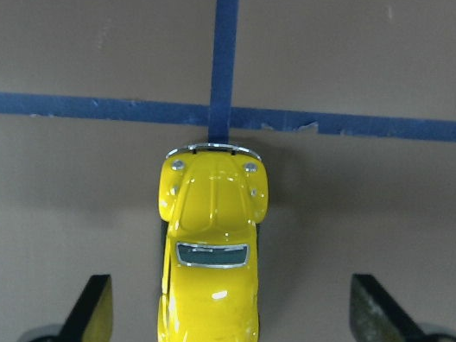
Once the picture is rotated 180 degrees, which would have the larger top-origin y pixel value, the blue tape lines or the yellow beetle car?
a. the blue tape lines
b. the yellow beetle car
a

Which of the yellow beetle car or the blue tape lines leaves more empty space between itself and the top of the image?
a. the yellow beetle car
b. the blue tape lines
a

